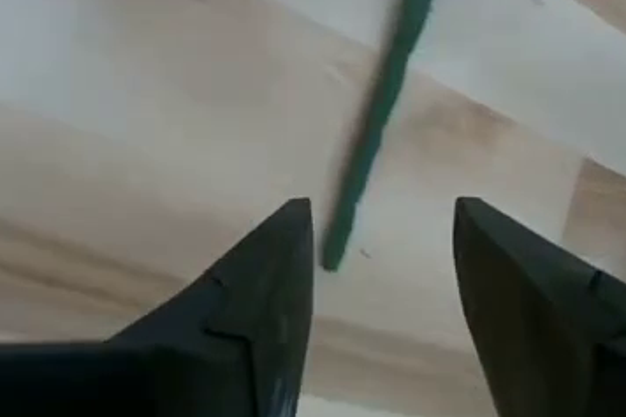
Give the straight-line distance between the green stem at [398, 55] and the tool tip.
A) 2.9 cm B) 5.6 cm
B
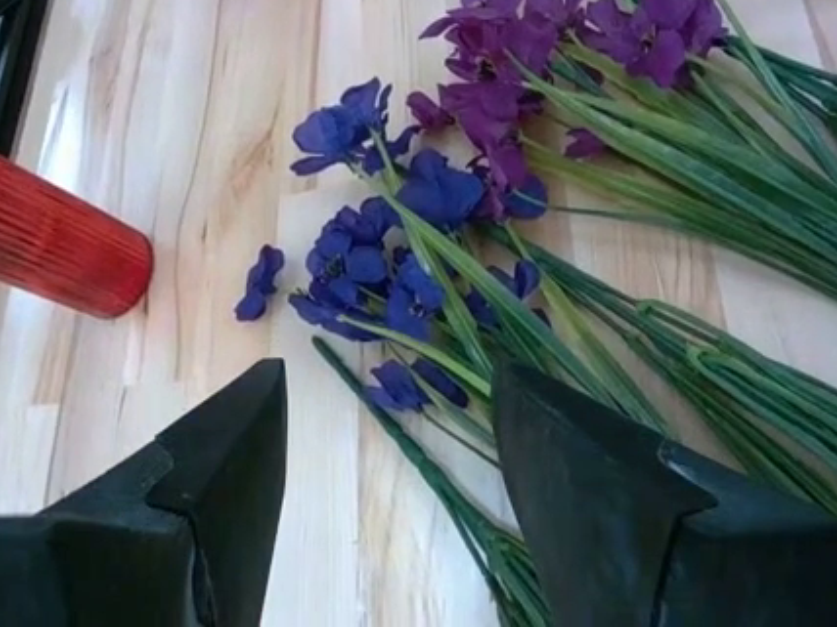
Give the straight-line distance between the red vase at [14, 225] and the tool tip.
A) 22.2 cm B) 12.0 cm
A
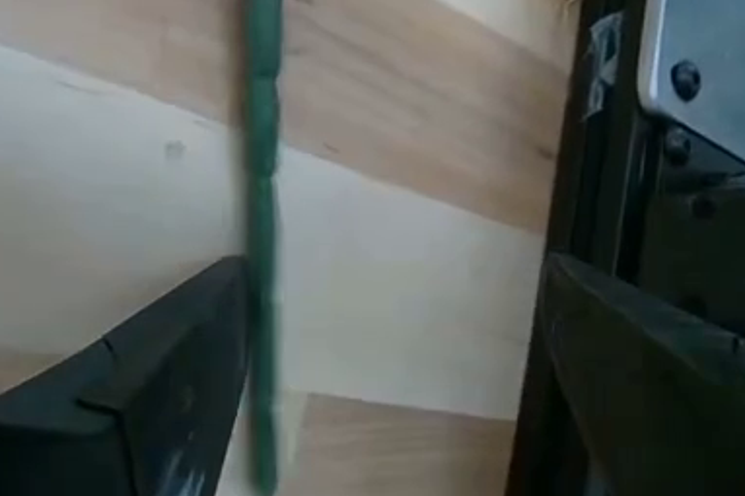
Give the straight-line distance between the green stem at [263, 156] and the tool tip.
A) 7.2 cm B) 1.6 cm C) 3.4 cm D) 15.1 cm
C
